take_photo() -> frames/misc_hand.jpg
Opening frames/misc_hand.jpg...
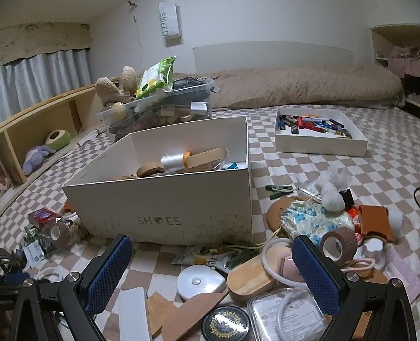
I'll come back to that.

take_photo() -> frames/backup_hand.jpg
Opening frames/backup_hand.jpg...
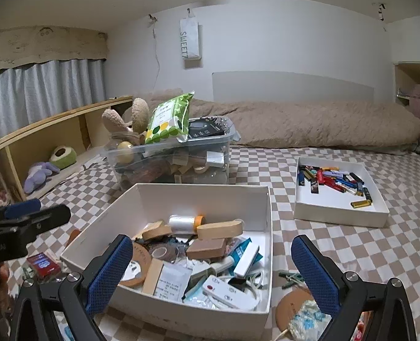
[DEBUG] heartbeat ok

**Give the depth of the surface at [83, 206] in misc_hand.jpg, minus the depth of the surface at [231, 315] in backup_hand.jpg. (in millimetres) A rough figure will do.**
121 millimetres

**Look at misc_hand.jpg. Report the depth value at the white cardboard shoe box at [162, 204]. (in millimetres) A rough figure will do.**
220 millimetres

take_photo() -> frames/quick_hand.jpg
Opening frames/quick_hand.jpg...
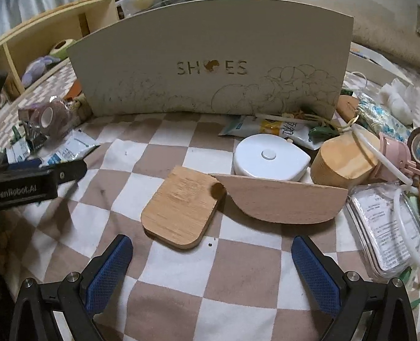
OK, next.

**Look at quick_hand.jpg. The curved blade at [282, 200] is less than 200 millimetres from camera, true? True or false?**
True

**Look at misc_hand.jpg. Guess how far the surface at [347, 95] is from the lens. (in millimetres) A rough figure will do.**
748 millimetres

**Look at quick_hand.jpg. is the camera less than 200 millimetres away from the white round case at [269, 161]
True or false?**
True

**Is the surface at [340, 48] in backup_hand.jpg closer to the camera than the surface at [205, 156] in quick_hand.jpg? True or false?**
False

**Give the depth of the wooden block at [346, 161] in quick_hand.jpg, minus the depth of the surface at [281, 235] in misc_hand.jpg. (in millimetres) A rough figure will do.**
-123 millimetres

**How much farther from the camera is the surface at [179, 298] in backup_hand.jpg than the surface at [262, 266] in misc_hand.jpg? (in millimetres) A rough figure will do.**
29 millimetres

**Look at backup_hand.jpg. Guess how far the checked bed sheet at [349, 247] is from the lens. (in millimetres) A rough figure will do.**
300 millimetres

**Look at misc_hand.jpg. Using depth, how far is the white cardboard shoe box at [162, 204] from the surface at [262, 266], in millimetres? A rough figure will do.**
137 millimetres

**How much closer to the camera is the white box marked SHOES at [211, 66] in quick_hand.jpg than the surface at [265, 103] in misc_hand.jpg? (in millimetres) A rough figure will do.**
756 millimetres

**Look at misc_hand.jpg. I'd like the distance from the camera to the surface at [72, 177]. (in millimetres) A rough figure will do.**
278 millimetres

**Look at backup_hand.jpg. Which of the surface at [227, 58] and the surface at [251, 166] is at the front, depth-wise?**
The surface at [251, 166]

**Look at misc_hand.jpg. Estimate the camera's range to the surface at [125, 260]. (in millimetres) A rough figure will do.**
95 millimetres

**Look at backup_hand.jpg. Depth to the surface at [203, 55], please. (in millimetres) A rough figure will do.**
1073 millimetres

